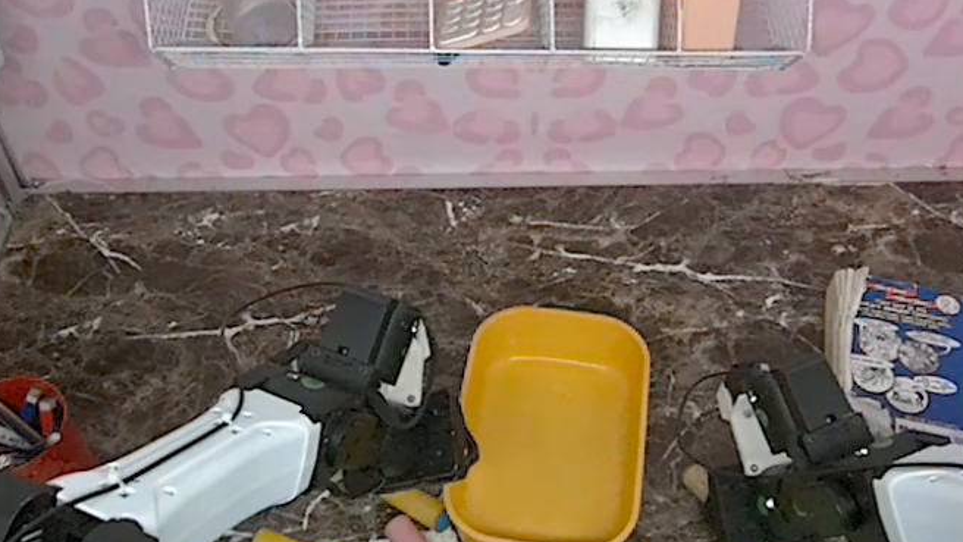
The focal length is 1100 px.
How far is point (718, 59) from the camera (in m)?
0.95
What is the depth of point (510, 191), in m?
1.24
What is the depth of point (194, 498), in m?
0.56
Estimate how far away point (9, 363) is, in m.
1.09
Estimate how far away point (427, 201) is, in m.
1.23
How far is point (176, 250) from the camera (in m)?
1.18
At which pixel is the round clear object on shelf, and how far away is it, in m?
(247, 18), 0.948 m
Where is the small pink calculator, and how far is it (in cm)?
(495, 3), 96.3 cm
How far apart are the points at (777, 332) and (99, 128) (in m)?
0.76
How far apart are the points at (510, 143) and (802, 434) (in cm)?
57.4
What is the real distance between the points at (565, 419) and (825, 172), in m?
0.47
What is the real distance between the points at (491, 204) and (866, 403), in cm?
44.9
